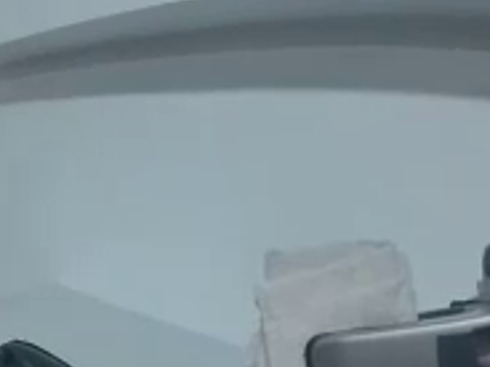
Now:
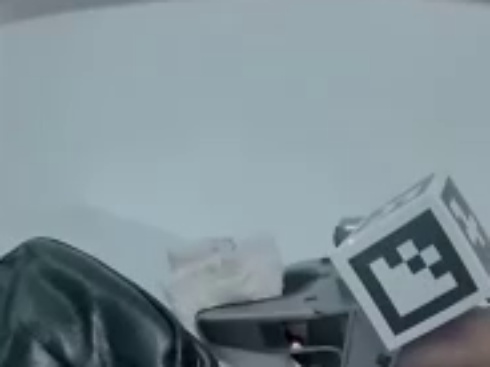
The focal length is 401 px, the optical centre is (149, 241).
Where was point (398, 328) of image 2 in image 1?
moved
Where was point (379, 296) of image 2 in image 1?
moved
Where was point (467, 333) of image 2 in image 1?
moved
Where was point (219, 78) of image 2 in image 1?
[186, 170]
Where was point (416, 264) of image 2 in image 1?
moved
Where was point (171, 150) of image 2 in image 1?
[142, 236]
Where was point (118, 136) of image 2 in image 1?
[91, 222]
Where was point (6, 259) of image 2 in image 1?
out of view
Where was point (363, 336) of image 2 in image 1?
moved
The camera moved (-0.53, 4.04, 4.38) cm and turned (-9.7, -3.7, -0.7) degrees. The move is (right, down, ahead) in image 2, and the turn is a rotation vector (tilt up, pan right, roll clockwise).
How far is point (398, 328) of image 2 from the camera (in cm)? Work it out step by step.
Match in image 1: it moved, so can't triangulate
Depth by eye ≈ 19.1 cm
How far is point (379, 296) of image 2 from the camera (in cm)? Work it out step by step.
Match in image 1: it moved, so can't triangulate
Depth by eye ≈ 19.4 cm
